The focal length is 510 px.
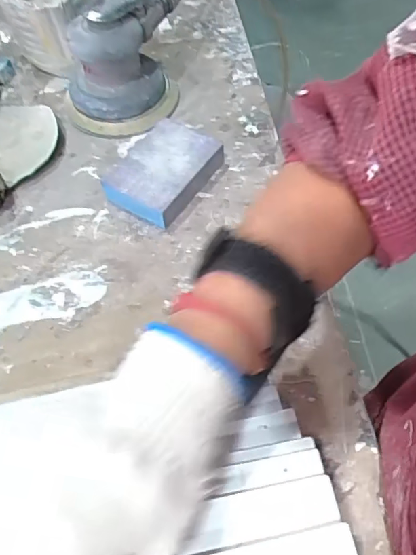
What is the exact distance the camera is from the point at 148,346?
0.761 ft

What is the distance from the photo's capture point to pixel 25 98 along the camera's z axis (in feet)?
1.88

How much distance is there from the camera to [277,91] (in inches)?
46.82

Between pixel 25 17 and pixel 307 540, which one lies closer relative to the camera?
pixel 307 540

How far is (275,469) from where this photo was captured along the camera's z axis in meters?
0.25

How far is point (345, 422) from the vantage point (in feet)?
1.18

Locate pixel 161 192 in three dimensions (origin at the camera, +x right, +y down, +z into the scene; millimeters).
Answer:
(-41, -75, 450)

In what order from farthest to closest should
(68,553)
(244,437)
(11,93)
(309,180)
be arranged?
1. (11,93)
2. (244,437)
3. (309,180)
4. (68,553)

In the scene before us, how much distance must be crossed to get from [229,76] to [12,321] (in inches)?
13.81

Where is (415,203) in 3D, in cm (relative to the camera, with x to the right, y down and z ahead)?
(9.2, -3.3, 21.9)

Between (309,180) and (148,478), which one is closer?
(148,478)

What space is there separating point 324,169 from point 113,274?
0.799 ft

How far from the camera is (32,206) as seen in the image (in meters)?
0.49

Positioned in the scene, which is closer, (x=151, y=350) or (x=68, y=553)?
(x=68, y=553)

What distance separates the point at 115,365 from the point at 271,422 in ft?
0.50

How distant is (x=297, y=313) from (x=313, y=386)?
0.472 feet

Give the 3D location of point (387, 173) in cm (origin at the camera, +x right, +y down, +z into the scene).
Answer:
(7.8, -4.5, 21.6)

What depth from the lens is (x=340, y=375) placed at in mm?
378

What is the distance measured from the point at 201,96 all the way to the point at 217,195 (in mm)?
141

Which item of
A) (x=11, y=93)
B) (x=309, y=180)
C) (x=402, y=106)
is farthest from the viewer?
(x=11, y=93)

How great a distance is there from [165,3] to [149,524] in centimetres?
51.5

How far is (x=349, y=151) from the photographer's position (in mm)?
230

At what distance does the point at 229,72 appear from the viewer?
0.57 m
